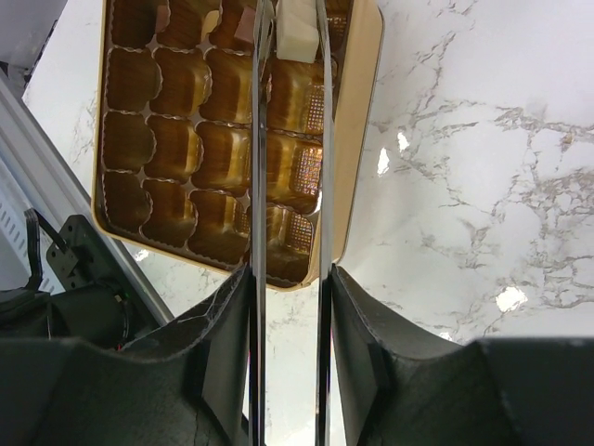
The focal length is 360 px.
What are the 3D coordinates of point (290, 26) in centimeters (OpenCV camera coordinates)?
(-0.3, -10.3, 18.9)

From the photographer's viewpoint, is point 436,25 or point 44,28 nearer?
point 436,25

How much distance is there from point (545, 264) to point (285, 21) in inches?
7.65

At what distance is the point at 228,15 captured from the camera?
219 mm

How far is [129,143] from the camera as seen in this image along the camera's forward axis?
27.0cm

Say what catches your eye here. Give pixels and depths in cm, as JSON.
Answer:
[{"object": "white chocolate", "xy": [297, 32], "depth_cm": 19.0}]

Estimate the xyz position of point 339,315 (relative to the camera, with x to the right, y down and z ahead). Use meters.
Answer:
(0.014, 0.030, 0.118)

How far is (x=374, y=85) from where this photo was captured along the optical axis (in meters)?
0.231

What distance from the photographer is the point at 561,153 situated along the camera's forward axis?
19.4 cm

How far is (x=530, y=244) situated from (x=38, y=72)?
458 millimetres

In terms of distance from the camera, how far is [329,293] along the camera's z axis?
140mm

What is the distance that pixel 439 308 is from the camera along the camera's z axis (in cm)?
22.8

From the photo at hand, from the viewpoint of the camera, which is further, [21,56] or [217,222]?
[21,56]

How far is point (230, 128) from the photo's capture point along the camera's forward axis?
242 millimetres

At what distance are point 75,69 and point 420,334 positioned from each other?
0.395 metres

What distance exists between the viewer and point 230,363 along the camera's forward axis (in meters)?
0.094

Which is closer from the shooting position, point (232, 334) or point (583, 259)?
point (232, 334)

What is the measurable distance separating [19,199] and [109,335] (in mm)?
208
